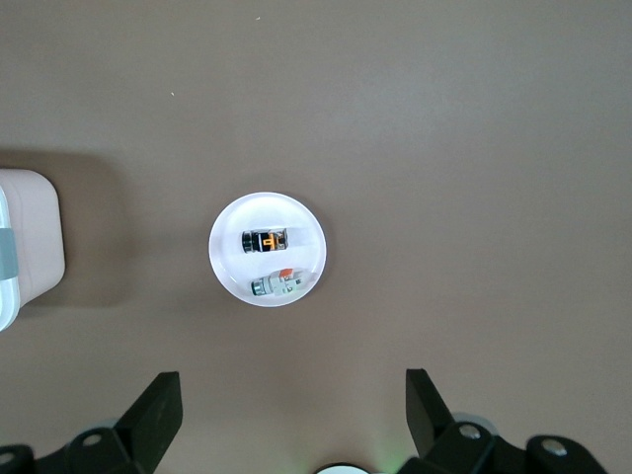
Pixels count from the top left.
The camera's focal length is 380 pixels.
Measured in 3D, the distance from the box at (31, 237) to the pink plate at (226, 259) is 26.8cm.
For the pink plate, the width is 18.6cm.
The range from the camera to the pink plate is 61.5cm.
